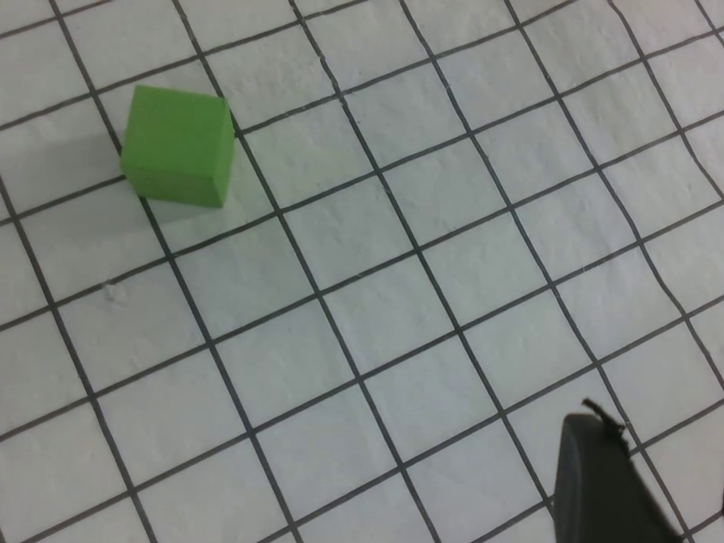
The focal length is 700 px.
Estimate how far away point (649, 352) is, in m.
0.320
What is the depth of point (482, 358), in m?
0.307
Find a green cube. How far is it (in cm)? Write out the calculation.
Position in the image: (181, 133)
Opposite edges: (170, 200), (186, 92)
Size in the image = sqrt((186 - 170)^2 + (200 - 92)^2) = 109 px
True size ≈ 4.4 cm
Distance = focal length * true size / size in the image = 700 * 4.4 / 109 = 28.3 cm
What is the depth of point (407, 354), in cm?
30.2
